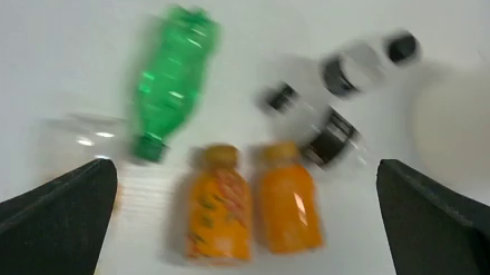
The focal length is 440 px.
> Reading the photo as a north-up map, which of the black cap at (280,97) or the yellow cap at (218,154) would you reach first when walking in from its southern edge?
the yellow cap
> Cutting the photo along a vertical line between the orange bottle at (293,223) and the yellow cap at (218,154), which half, left or right, would the orange bottle at (293,223) end up in?
right
> Which direction should the orange bottle at (293,223) be nudged, left or right, to bring it sideways toward the yellow cap at (218,154) in the picture?
left
> Ranked by vertical place in the image, with rank 1 nearest the top edge, which of the black cap at (280,97) or the orange bottle at (293,223) has the lower-numbered rank?
the black cap
